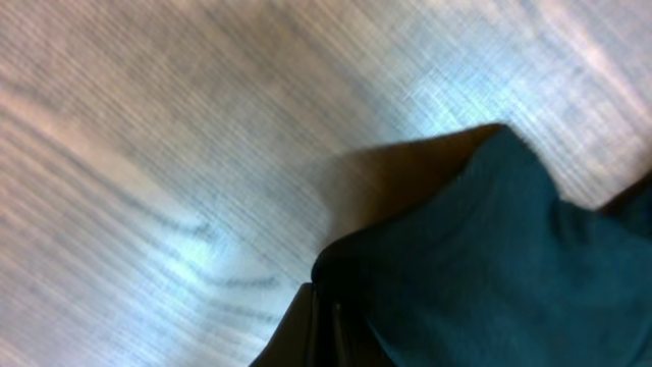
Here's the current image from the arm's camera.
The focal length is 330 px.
* **sensor-to-pixel column 449, row 245 distance:** 14.6 cm
* **depth reading for pixel column 121, row 237:** 15.0 cm
* **lens-to-pixel column 546, row 34 distance:** 12.6 cm
